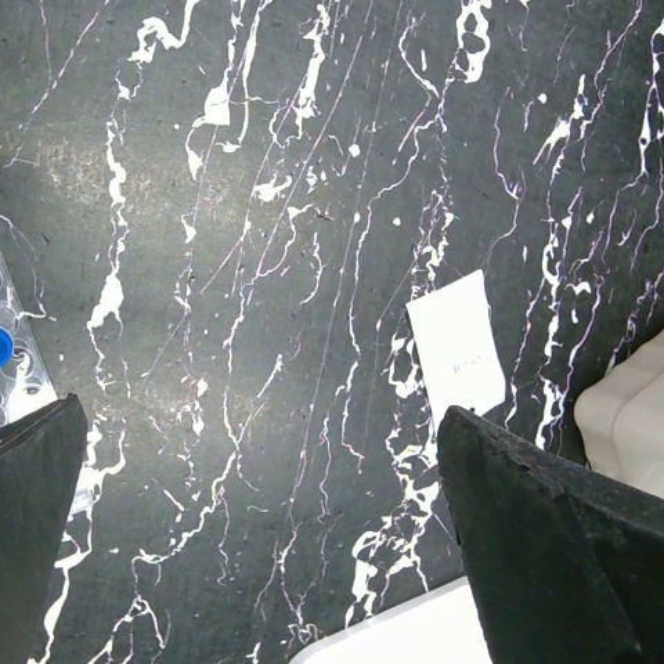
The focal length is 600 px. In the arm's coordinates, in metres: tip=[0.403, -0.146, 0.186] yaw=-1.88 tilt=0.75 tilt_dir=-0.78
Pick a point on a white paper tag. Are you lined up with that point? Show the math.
White paper tag: pixel (450, 311)
Spot straight below the gripper: (129, 304)
Gap right in the image ≈ 0.197 m
Gap up in the image ≈ -0.017 m
Image right, in the arm's axes = (cos(yaw), sin(yaw)) = (cos(-1.88), sin(-1.88)) = (-0.304, -0.953)
Image up, in the arm's axes = (-sin(yaw), cos(yaw)) = (0.953, -0.304)
Move = gap right × image right + gap up × image up = 0.197 × (-0.304, -0.953) + (-0.017) × (0.953, -0.304) = (-0.076, -0.183) m
Target = tip + move = (0.403, -0.146) + (-0.076, -0.183) = (0.327, -0.329) m
Length of the move = √((-0.076)² + (-0.183)²) = 0.198 m
Lined up (within 0.02 m)? 0.198 ≥ 0.02, so no
